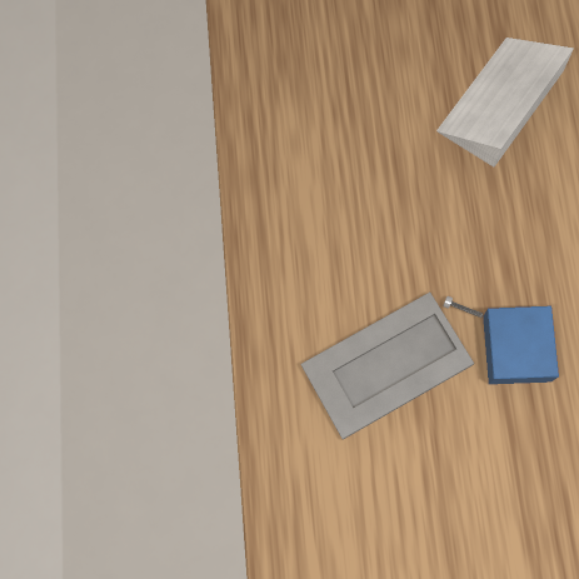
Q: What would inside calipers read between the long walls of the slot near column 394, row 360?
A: About 0.041 meters.
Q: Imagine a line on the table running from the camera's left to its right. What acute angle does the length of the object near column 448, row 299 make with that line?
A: About 24 deg.
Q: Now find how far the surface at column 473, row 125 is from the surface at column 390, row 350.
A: About 0.249 meters.
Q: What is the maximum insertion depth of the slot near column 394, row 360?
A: About 0.008 meters.
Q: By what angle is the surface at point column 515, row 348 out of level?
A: About 0 deg.
